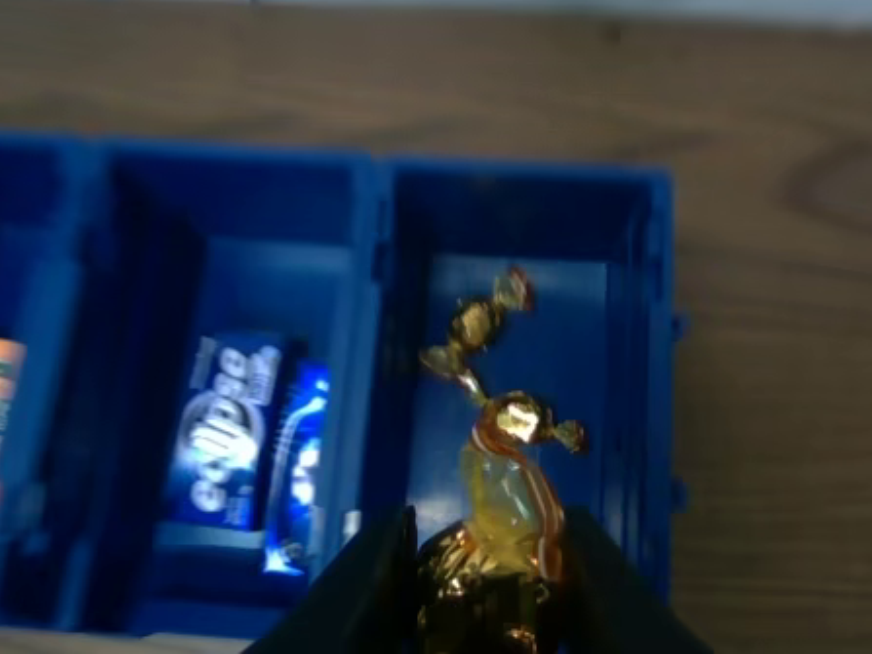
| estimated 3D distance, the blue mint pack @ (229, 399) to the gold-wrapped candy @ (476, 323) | 10.5 cm |
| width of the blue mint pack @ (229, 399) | 3.5 cm |
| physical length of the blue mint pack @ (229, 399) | 7.6 cm |
